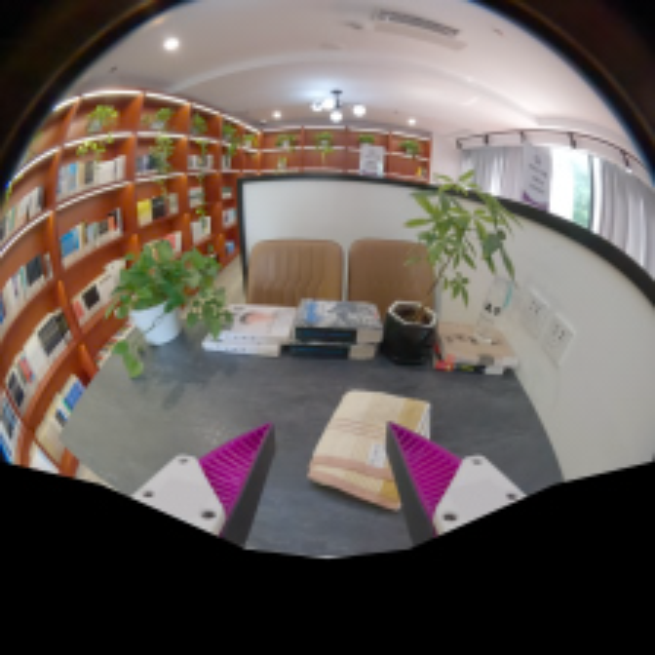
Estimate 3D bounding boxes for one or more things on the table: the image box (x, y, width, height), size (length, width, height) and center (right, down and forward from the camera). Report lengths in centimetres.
1. beige folded towel: [307, 392, 123, 117]; [19.6, 16.5, 5.7]; [7.4, 19.7, 39.1] cm

